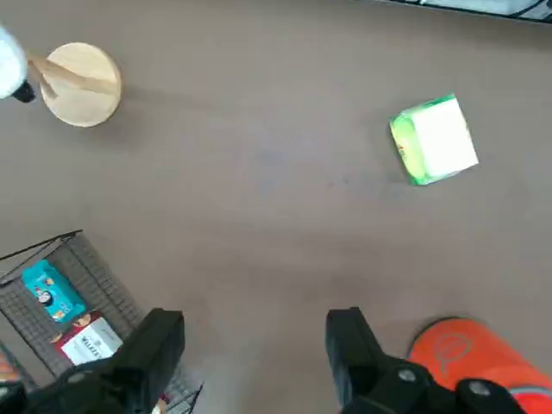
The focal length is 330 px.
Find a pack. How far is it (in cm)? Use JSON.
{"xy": [435, 140], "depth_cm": 54.1}
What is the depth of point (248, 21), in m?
0.60
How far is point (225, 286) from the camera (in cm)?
65.0
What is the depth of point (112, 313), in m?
0.66
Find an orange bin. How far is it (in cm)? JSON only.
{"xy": [469, 358], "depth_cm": 51.5}
